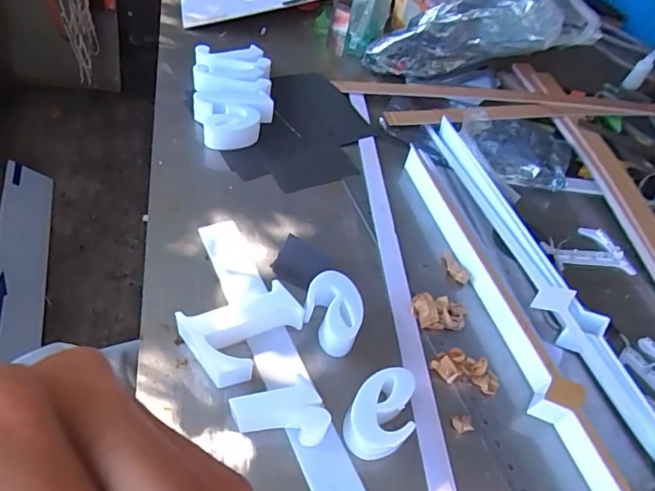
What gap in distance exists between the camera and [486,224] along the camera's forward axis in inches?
29.69

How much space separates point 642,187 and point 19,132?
2030mm

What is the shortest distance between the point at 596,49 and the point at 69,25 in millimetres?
1767

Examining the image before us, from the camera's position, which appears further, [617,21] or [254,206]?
[617,21]

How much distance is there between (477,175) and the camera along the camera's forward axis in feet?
2.71

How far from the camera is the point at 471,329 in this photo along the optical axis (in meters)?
0.64

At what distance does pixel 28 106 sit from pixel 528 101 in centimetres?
180.0

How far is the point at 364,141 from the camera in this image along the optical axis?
0.86 meters

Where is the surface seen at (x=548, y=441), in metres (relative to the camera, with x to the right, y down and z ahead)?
(0.246, 0.218, 0.562)

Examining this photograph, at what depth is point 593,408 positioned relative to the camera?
0.61 metres

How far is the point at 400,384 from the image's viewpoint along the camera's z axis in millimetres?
531

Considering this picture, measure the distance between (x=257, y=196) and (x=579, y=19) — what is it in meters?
0.63

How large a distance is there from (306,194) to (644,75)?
883mm

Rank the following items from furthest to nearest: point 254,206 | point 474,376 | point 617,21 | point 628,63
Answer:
point 617,21, point 628,63, point 254,206, point 474,376

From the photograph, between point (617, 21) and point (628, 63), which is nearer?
point (628, 63)

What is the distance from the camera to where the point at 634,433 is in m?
0.56

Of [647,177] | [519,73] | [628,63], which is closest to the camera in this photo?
[647,177]

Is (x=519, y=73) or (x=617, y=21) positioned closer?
(x=519, y=73)

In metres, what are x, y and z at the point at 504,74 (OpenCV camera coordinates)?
(0.379, -0.368, 1.084)

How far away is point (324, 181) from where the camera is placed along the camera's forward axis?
0.79 m

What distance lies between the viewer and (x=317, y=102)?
0.92 metres

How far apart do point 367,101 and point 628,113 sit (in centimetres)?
51.4

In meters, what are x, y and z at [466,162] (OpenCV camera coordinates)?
(0.235, -0.140, 0.851)
